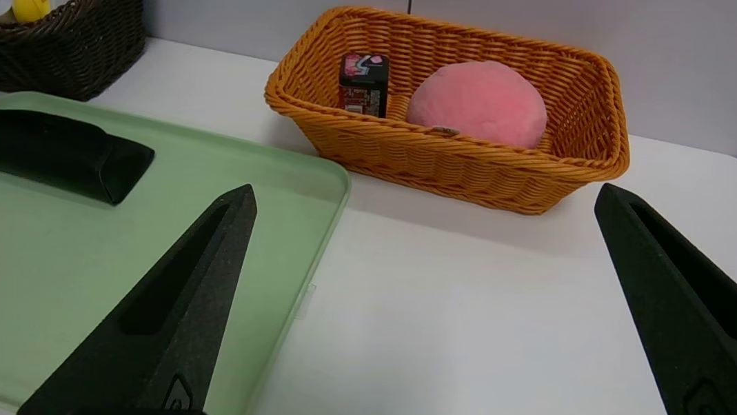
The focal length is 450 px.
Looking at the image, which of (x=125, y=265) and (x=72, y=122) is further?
(x=72, y=122)

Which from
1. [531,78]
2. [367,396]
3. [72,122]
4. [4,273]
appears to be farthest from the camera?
[531,78]

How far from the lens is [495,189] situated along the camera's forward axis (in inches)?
14.93

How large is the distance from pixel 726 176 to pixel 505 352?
34.2cm

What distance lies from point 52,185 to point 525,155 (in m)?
0.393

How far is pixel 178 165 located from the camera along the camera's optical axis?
0.423 metres

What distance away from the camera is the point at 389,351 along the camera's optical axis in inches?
12.03

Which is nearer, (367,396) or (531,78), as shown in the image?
(367,396)

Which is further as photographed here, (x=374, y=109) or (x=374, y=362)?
(x=374, y=109)

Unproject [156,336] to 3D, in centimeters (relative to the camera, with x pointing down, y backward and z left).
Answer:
(2.3, -8.0, 3.7)

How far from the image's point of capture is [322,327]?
31.7cm

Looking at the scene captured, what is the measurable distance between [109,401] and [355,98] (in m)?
0.334

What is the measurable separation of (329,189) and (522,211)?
0.175 meters

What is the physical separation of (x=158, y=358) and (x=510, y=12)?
0.461 metres

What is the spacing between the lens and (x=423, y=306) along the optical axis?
0.332 metres

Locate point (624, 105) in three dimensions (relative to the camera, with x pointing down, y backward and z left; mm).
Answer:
(-110, -474, -277)

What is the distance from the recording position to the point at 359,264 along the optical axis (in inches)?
14.08

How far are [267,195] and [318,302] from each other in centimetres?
11.9

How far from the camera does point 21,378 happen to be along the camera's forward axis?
11.13 inches

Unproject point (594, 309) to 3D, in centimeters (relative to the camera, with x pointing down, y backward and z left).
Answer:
(7.9, -33.7, -17.5)

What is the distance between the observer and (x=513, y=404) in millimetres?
283

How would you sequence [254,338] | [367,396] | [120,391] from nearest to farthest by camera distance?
[120,391] < [367,396] < [254,338]

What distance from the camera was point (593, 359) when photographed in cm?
30.8
